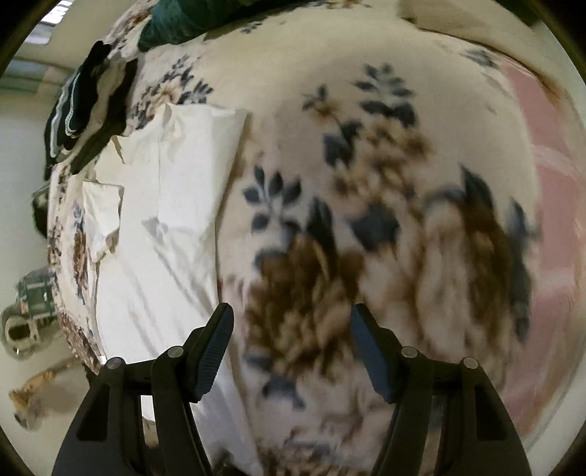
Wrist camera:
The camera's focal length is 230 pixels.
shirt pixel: (164, 227)
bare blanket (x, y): (366, 219)
